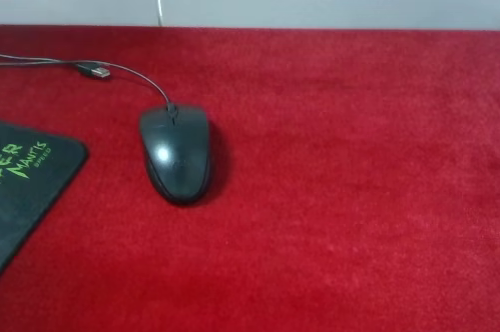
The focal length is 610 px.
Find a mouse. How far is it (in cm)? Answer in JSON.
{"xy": [175, 130], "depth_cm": 48.5}
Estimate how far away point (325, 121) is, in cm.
55.8
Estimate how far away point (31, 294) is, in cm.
42.7
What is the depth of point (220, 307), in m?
0.42
